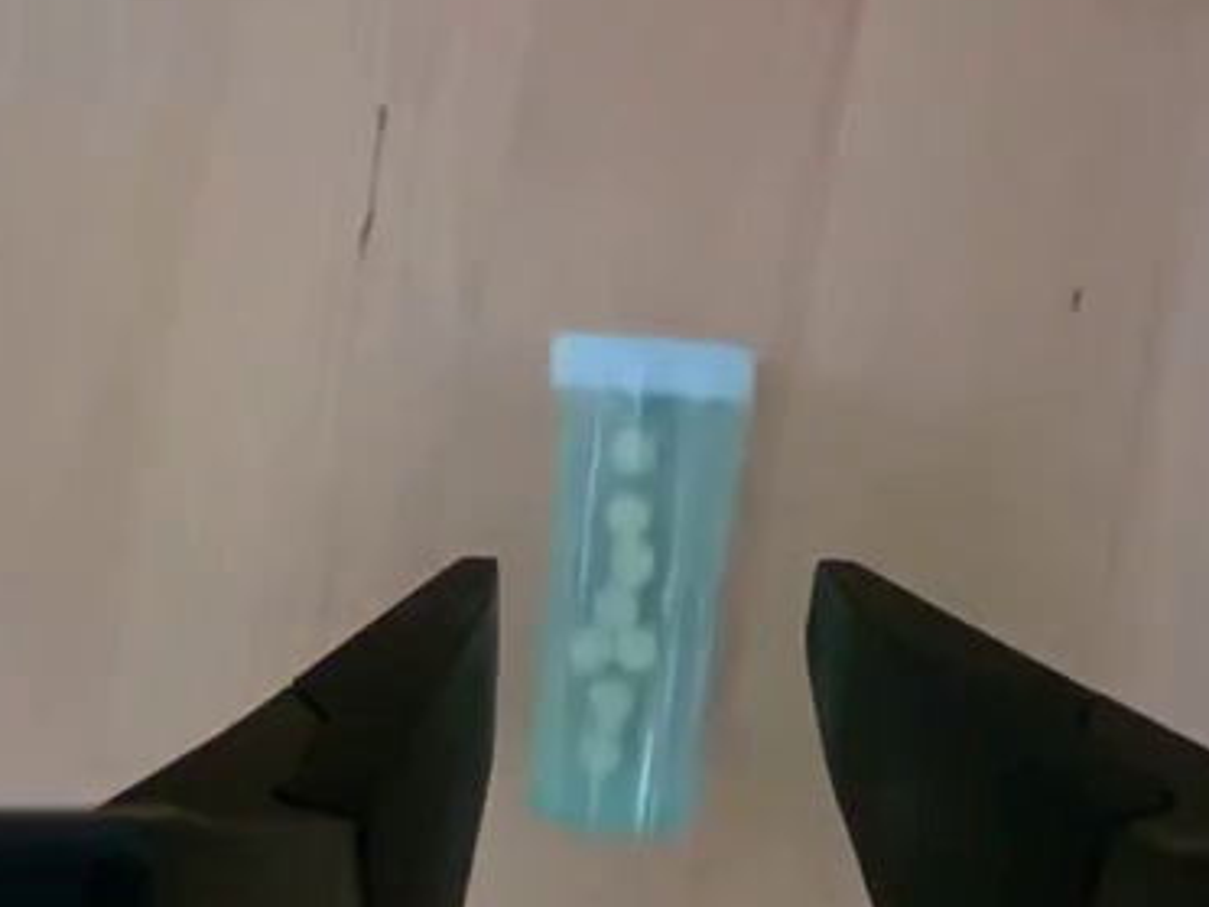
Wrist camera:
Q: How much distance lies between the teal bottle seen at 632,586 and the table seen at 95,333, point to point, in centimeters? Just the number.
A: 9.3
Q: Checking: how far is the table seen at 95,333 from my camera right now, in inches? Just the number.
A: 6.5
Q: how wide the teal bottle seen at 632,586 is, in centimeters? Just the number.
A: 2.5
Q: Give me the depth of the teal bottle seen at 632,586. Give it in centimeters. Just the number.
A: 15.0
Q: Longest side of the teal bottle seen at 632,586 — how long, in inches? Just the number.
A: 2.8
